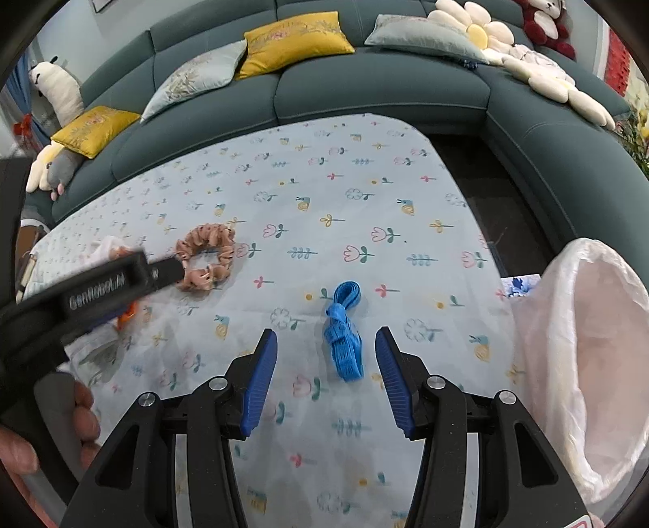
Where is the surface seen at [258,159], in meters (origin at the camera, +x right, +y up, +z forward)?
(-0.087, 0.148, 0.294)

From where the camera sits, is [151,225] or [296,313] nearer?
[296,313]

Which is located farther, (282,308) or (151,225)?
(151,225)

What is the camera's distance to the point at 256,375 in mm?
86

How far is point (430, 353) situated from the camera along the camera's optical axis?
0.153 metres

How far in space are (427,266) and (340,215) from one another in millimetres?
88

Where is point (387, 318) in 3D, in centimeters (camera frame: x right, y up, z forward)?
(4.3, -3.1, 17.0)

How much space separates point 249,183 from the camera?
0.881 ft

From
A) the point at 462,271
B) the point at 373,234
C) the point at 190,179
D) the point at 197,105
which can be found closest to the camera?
the point at 462,271

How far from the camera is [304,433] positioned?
0.455 feet

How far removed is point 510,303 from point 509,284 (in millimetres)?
311

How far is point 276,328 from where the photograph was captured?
17.8 centimetres

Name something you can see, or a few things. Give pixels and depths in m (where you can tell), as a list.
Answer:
- tabletop (365,170): 0.249 m
- blue band (343,337)

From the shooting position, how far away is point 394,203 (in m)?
0.220

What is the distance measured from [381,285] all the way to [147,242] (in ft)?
0.908

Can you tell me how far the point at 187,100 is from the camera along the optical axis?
65.2cm

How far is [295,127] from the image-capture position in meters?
0.324

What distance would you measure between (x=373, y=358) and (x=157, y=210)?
0.323 metres
